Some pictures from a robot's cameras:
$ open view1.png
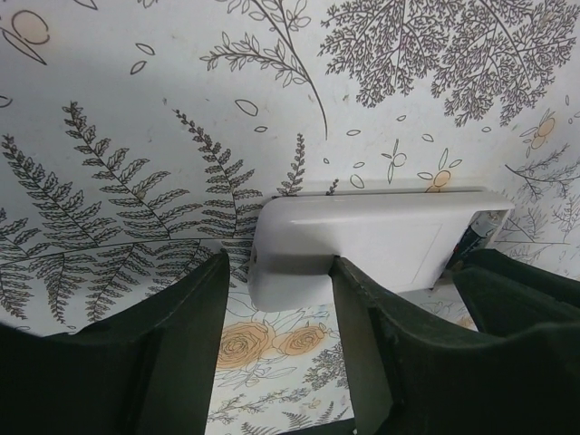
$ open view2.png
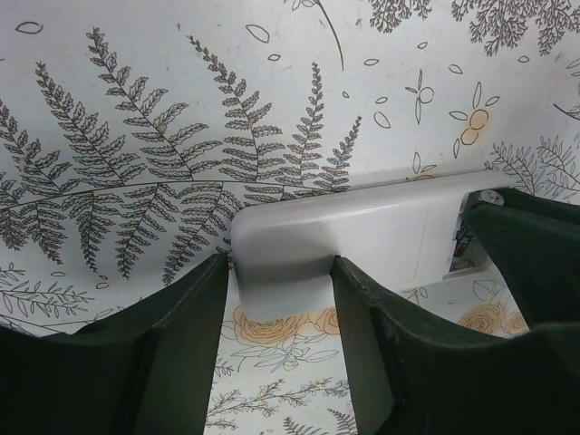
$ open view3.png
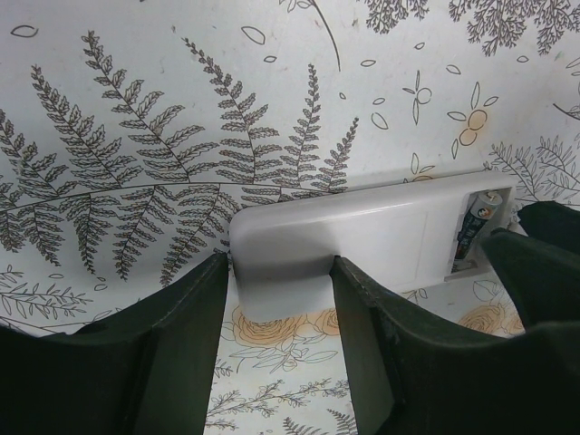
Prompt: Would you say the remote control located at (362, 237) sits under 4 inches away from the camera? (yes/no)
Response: no

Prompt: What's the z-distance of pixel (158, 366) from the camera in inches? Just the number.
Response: 2.8

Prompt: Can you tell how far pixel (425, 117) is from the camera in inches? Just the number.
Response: 5.9

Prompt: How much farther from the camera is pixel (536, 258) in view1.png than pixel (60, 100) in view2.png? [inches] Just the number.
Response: 5.7

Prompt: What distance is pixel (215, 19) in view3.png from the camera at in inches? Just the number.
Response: 4.4

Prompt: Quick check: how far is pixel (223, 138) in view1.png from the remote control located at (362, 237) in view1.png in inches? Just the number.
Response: 2.7

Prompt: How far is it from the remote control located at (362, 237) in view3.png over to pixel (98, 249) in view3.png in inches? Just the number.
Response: 4.2

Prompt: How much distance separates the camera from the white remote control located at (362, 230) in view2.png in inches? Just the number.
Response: 5.8

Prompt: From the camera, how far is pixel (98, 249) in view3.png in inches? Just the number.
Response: 5.5

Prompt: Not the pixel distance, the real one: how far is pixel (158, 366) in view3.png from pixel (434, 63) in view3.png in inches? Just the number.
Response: 5.5

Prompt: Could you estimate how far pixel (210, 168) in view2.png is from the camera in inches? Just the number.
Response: 5.4

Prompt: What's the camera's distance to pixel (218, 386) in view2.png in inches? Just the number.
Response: 7.8

